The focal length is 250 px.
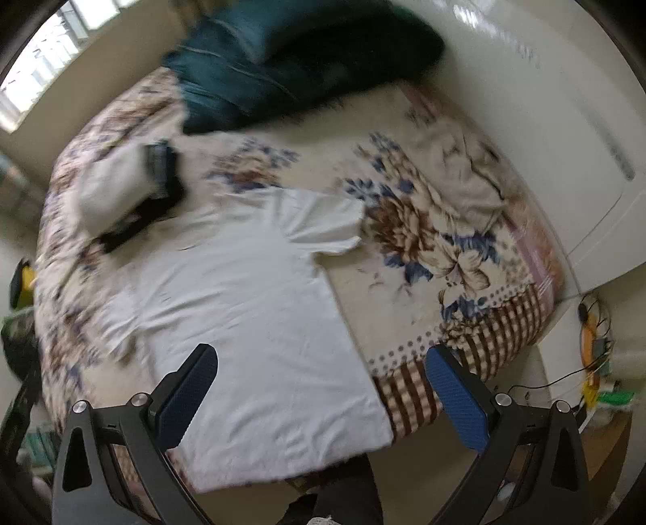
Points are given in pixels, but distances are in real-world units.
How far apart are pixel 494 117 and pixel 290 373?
0.831m

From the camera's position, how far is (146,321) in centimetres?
38.2

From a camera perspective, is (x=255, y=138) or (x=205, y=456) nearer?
(x=205, y=456)

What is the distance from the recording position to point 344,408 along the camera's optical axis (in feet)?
1.114

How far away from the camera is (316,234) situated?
40.5 cm

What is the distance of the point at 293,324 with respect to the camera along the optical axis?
37.4 cm

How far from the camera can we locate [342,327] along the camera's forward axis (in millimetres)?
371

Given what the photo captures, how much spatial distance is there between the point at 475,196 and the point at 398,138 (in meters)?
0.202

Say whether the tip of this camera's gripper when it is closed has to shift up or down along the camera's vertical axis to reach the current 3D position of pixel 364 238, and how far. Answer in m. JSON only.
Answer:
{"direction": "up", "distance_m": 0.095}

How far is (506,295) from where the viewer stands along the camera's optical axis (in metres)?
0.373

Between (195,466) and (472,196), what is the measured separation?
0.757 m

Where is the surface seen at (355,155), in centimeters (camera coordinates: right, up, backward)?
(6.2, 23.4, -44.7)

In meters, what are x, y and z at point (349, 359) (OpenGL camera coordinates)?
(0.038, -0.131, -0.359)

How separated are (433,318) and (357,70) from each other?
24.78 inches

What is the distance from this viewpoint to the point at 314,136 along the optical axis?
0.466m

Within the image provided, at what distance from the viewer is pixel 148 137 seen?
52.5 centimetres

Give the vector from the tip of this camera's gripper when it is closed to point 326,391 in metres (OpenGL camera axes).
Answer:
(0.002, -0.144, -0.219)

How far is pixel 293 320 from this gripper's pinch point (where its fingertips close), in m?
0.253

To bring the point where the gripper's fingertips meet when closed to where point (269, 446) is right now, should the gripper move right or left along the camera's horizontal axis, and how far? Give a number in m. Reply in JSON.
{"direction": "left", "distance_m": 0.091}

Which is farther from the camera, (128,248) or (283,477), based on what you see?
(128,248)

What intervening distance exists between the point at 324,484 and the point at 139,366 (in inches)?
16.17

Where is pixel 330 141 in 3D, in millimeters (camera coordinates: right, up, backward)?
(13, 273, -459)

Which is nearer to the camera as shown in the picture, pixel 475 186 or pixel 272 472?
pixel 272 472

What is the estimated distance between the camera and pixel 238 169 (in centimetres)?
45.3

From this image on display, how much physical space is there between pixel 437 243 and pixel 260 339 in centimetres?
33.8
